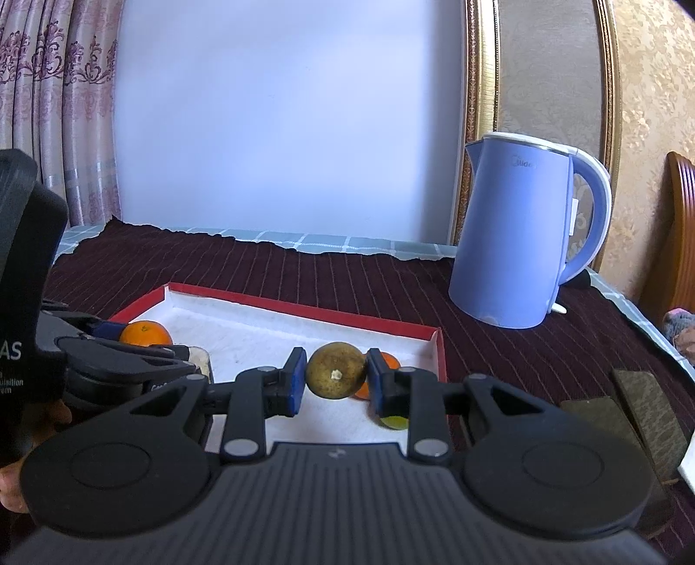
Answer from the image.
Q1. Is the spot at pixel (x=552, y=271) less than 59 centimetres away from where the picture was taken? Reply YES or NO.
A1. YES.

